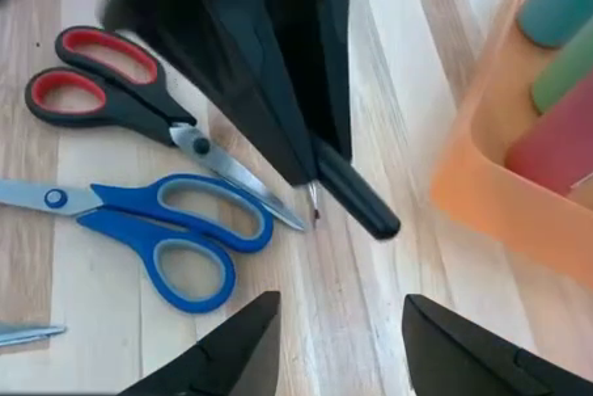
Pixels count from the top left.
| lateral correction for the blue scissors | left by 11.8 cm |
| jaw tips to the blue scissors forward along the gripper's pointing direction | 12.9 cm |
